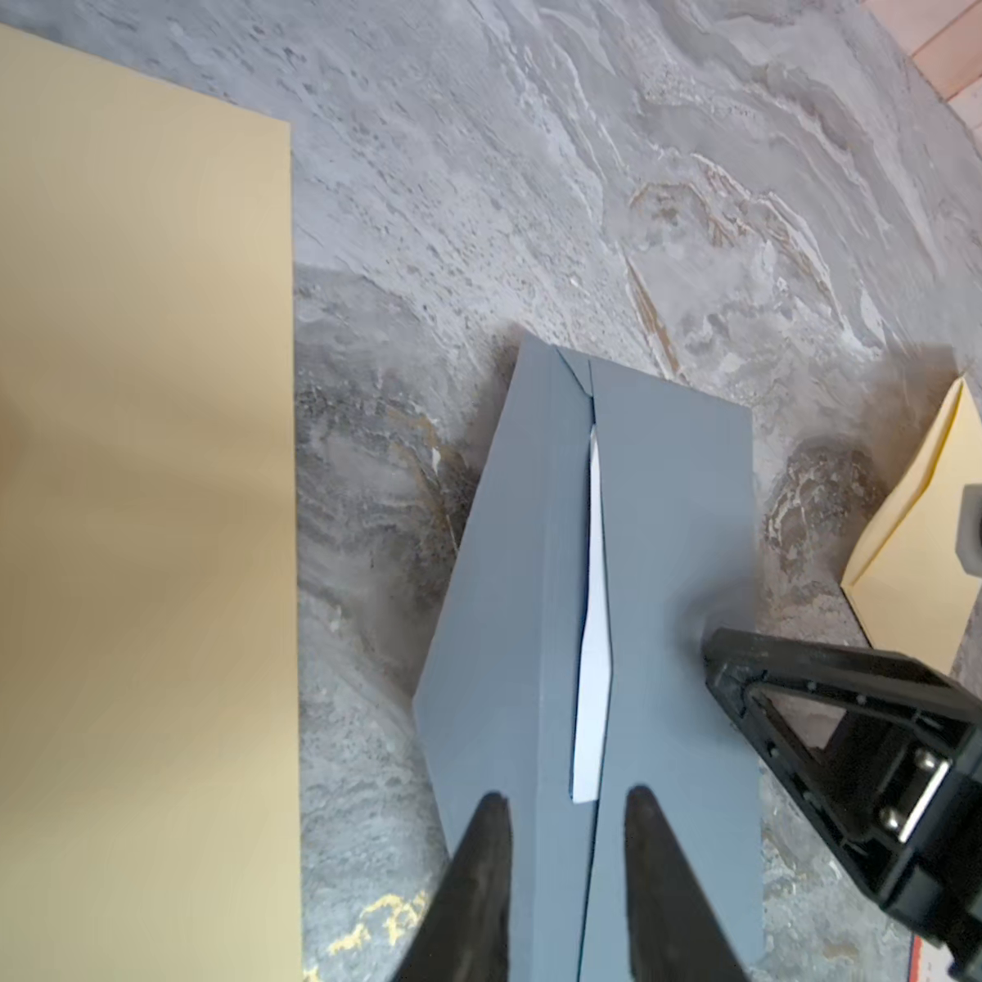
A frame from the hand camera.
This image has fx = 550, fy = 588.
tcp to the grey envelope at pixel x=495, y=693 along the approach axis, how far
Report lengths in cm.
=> 6.6
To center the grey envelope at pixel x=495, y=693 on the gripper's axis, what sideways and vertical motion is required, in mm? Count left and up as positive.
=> +24, -40
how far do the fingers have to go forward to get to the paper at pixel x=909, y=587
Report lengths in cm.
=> 20.3
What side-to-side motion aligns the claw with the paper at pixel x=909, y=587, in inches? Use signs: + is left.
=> -7.8
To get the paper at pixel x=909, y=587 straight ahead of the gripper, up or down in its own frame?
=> down
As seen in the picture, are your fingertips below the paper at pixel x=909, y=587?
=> yes
